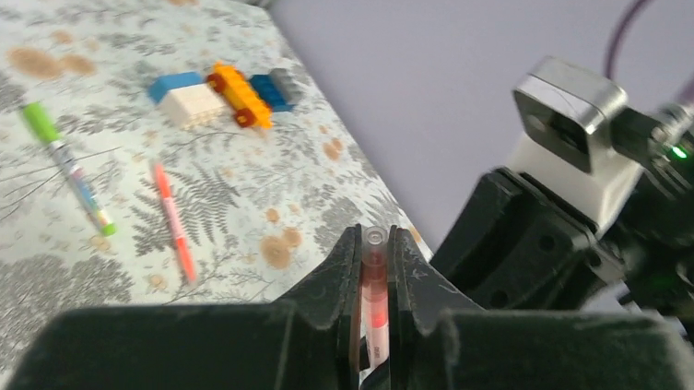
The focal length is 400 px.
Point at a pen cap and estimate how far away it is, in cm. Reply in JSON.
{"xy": [35, 114], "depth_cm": 35.9}
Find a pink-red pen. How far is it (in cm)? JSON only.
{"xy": [176, 230], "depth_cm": 40.4}
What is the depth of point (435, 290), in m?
0.085
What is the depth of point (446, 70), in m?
0.760
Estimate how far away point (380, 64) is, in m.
0.807
